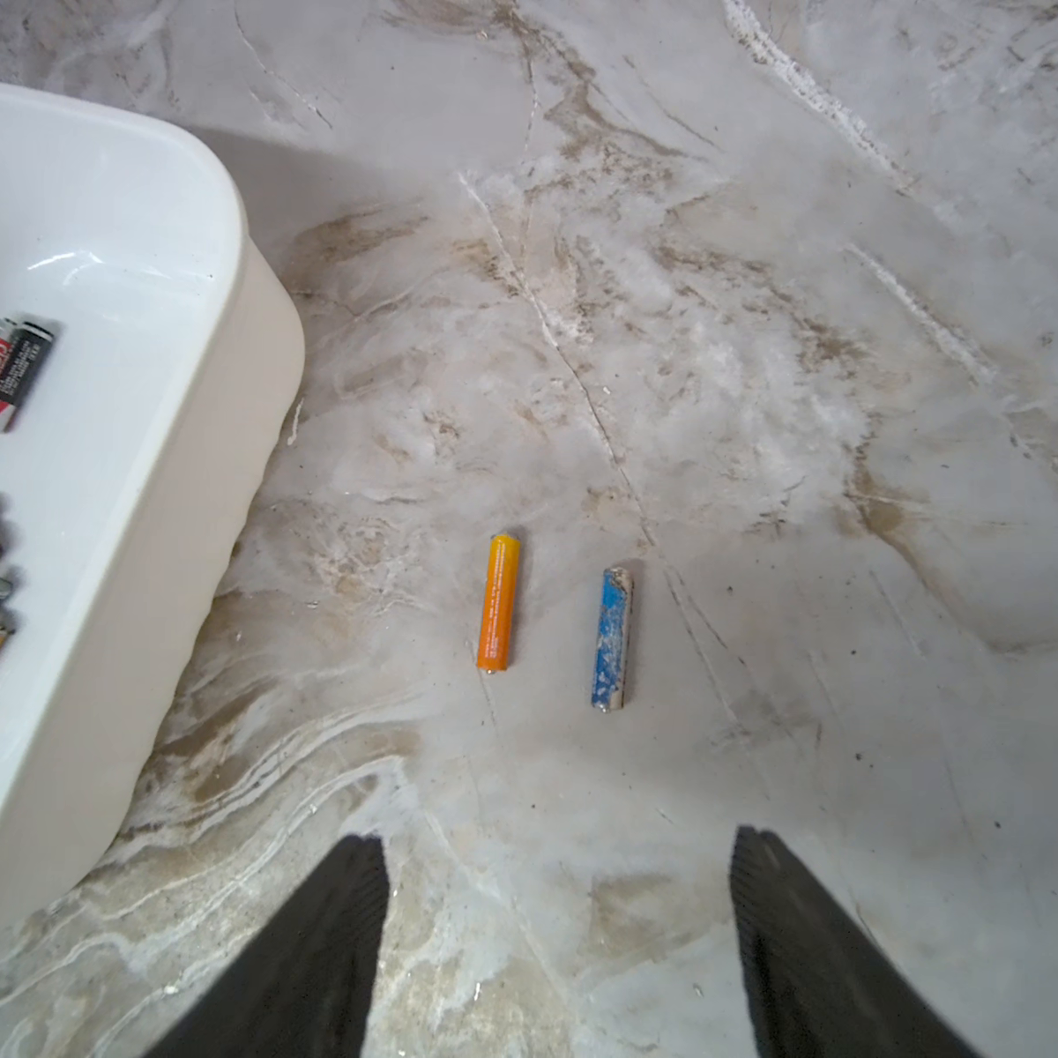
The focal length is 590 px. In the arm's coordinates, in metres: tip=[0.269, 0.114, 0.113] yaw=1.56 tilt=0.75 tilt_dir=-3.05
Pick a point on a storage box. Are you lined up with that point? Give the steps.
Storage box: at (204, 459)
Spot straight below the gripper: (594, 786)
Offset right in the picture ≈ -0.116 m
Offset up in the picture ≈ 0.090 m
Picture right, in the arm's axes = (cos(yaw), sin(yaw)) = (cos(1.56), sin(1.56)) = (0.011, 1.000)
Picture up, in the arm's axes = (-sin(yaw), cos(yaw)) = (-1.000, 0.011)
Move = offset right * picture right + offset up * picture up = -0.116 * (0.011, 1.000) + 0.090 * (-1.000, 0.011) = (-0.091, -0.115) m
Target = tip + move = (0.269, 0.114) + (-0.091, -0.115) = (0.178, -0.001) m
Distance to move = sqrt((-0.091)^2 + (-0.115)^2) = 0.147 m
Lined up (within 0.02 m)? 0.147 >= 0.02, so no
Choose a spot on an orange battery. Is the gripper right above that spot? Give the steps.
Orange battery: at (499, 615)
Spot straight below the gripper: (594, 786)
Offset right in the picture ≈ -0.031 m
Offset up in the picture ≈ 0.050 m
Picture right, in the arm's axes = (cos(yaw), sin(yaw)) = (cos(1.56), sin(1.56)) = (0.011, 1.000)
Picture up, in the arm's axes = (-sin(yaw), cos(yaw)) = (-1.000, 0.011)
Move = offset right * picture right + offset up * picture up = -0.031 * (0.011, 1.000) + 0.050 * (-1.000, 0.011) = (-0.050, -0.030) m
Target = tip + move = (0.269, 0.114) + (-0.050, -0.030) = (0.219, 0.084) m
Distance to move = sqrt((-0.050)^2 + (-0.030)^2) = 0.058 m
Lined up (within 0.02 m)? 0.058 >= 0.02, so no
